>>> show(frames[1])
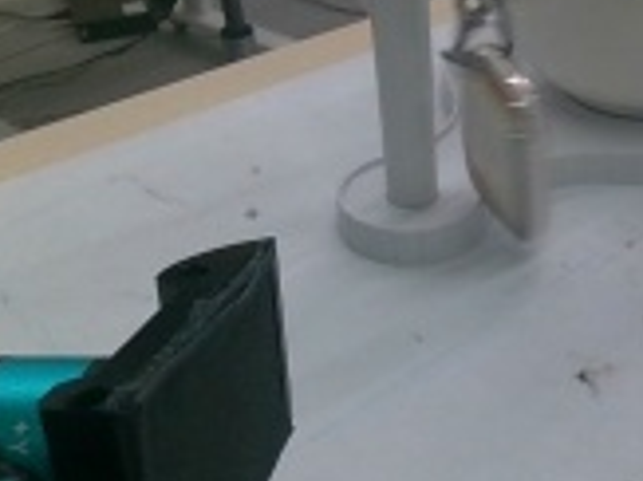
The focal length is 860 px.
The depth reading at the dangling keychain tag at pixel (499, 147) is 0.294 meters.
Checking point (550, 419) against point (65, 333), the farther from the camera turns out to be point (65, 333).
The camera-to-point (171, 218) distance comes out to 0.362 meters.
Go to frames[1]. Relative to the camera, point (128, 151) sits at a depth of 0.412 meters.
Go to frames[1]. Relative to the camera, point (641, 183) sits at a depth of 0.347 meters.
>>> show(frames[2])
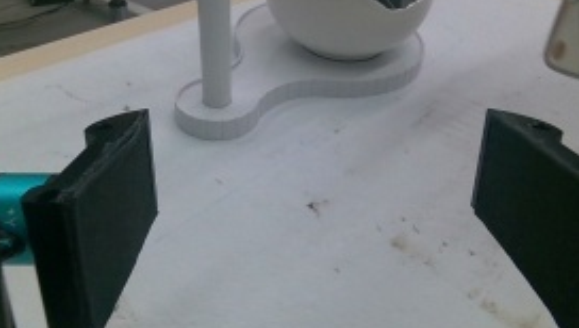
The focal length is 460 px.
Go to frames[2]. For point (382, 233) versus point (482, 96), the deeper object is point (482, 96).
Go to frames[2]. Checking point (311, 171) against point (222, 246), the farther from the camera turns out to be point (311, 171).
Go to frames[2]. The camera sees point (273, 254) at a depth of 0.240 meters.
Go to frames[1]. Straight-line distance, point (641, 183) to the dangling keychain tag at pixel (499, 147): 0.091 meters.
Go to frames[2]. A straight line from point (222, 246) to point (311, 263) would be 0.047 meters long.
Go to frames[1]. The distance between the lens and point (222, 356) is 0.088 meters.
